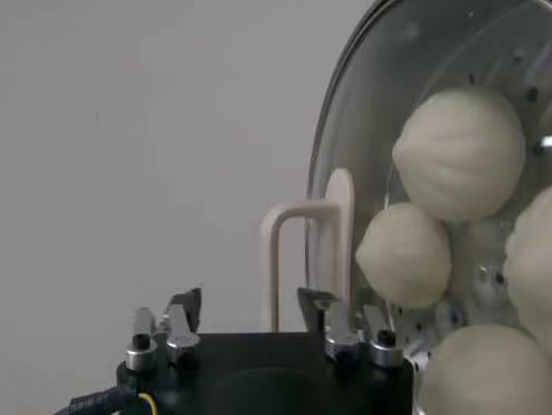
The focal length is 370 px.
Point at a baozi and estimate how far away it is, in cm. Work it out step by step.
Position in the image: (459, 150)
Endpoints: (448, 91), (470, 218)
Size in pixels = √((470 − 448)² + (218 − 91)²) = 129 px
Physical size ≈ 7.2 cm
Distance from the camera = focal length × physical size ÷ size in pixels = 370 × 7.2 ÷ 129 = 20.7 cm
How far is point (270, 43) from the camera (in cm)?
48.6
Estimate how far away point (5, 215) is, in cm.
50.6
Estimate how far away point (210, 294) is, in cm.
51.8
